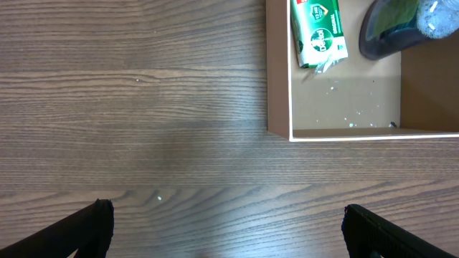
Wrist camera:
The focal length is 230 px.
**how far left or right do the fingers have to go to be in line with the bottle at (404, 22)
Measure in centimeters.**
17.6 centimeters to the right

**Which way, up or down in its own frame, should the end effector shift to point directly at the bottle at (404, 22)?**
up

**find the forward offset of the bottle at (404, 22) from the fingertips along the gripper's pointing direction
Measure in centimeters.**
about 18.6 centimeters

